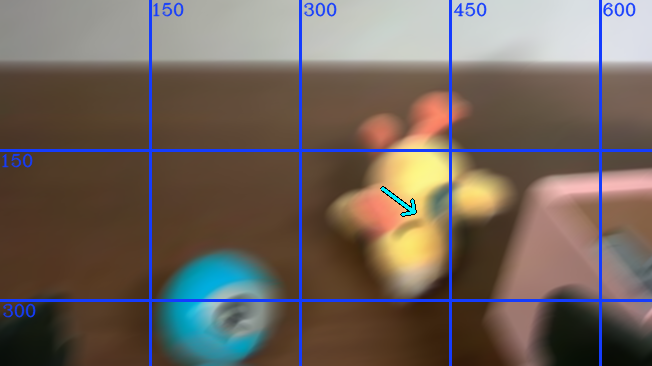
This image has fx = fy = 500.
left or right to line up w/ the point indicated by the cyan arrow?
right

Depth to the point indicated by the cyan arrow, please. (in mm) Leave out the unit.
313

